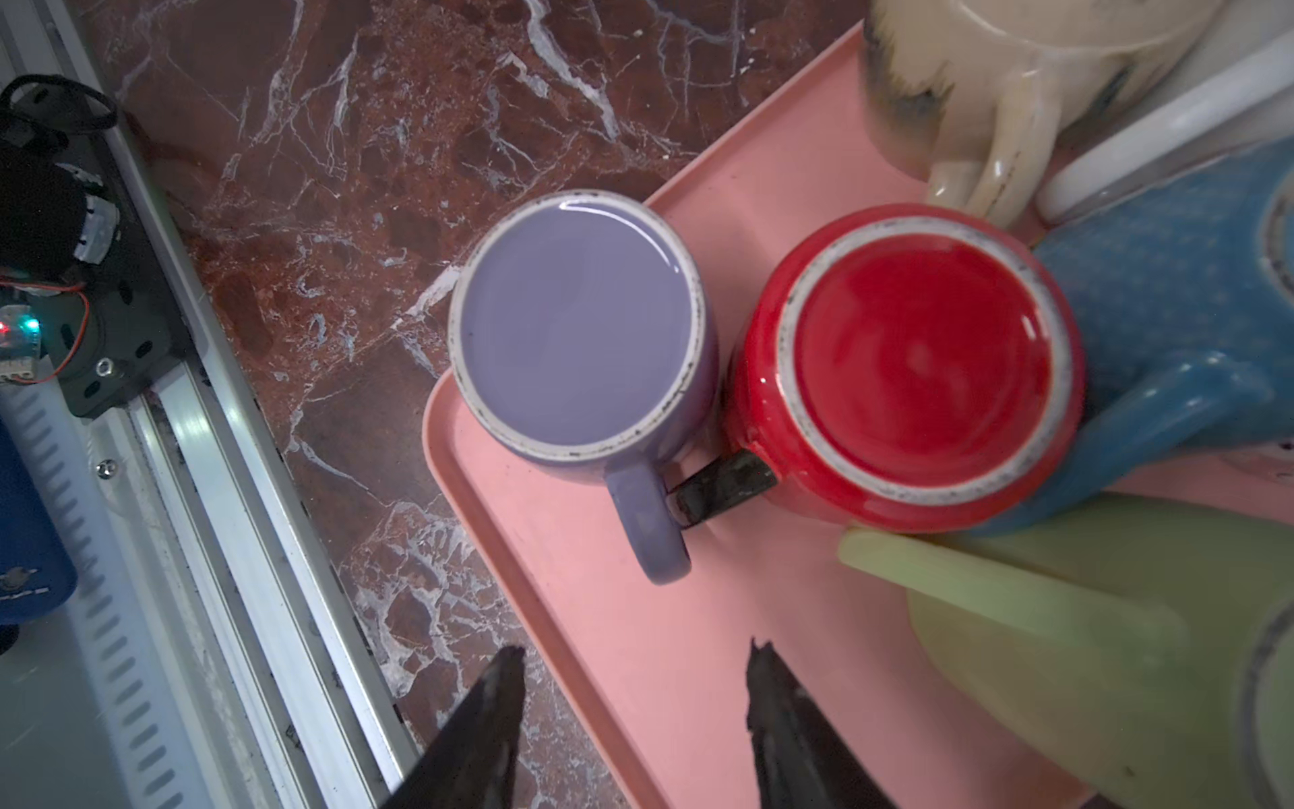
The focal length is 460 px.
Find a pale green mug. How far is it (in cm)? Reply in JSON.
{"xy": [1107, 625], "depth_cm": 10.0}
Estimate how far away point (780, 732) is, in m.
0.073
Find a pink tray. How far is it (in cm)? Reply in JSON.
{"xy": [644, 650], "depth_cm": 19.5}
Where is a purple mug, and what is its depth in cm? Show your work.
Pixel: (581, 324)
Edge pixels: (533, 462), (699, 279)
Apparent size = √((699 - 533)² + (462 - 279)²) = 247 px
True size ≈ 6.6 cm
Depth = focal length × true size / apparent size = 460 × 6.6 / 247 = 12.3 cm
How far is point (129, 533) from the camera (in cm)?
23.6
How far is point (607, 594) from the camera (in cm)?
20.1
